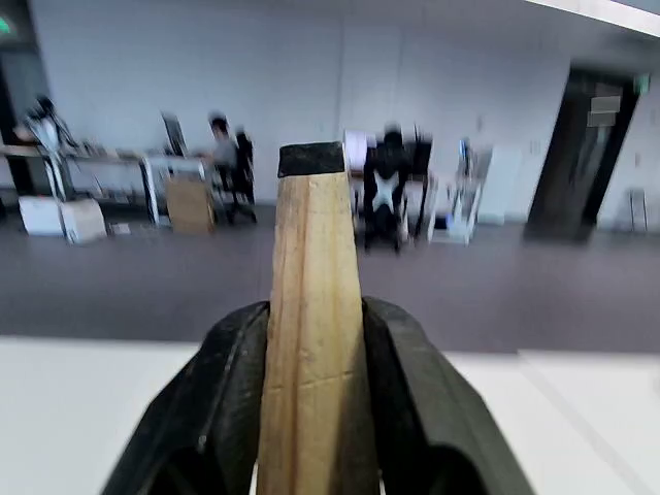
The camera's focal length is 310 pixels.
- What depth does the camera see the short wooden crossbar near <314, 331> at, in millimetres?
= 80
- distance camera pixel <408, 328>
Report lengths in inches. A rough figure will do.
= 3
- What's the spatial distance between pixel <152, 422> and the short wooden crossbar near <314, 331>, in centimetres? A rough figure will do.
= 4
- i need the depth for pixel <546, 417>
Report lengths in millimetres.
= 334
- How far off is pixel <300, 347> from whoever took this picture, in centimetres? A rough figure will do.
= 8
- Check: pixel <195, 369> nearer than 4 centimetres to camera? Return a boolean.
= false
